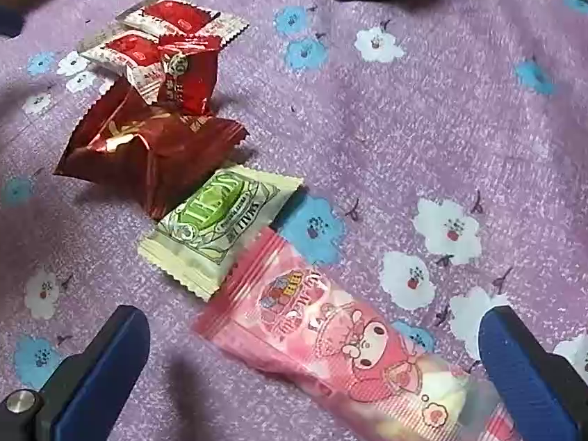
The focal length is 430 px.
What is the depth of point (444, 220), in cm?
14.9
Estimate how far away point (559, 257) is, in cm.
12.3
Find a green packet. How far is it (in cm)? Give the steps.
Pixel: (199, 239)
Opposite edges: (192, 194), (250, 241)
Size in pixels = √((250 − 192)² + (241 − 194)²) = 75 px
Actual size ≈ 2.4 cm
Distance = focal length × actual size / size in pixels = 430 × 2.4 / 75 = 13.8 cm
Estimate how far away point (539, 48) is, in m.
0.18
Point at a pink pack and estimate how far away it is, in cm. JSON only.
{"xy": [281, 314], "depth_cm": 11.8}
